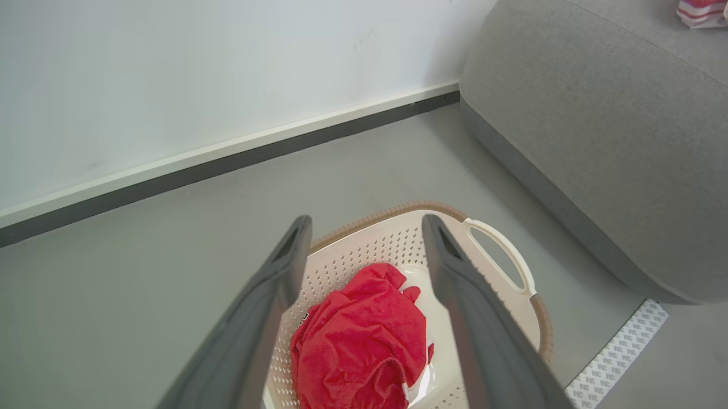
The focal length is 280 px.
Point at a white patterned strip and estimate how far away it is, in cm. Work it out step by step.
Pixel: (617, 355)
Edge pixels: (606, 344), (630, 366)
Apparent size = sqrt((630 - 606)^2 + (366 - 344)^2) = 33 px
Actual size ≈ 4.5 cm
Distance = focal length * actual size / apparent size = 280 * 4.5 / 33 = 38.2 cm
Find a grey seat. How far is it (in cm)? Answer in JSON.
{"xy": [591, 119], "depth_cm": 36.9}
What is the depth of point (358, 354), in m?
0.335
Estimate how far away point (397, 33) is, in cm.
50.5
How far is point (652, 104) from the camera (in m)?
0.314
